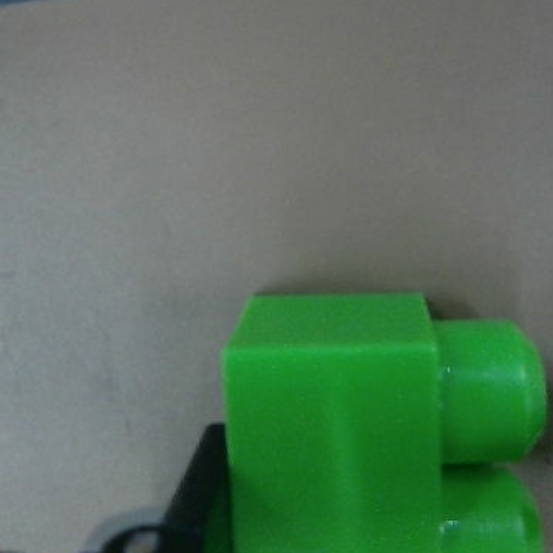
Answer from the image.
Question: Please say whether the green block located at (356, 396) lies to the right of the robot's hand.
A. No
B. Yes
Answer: A. No

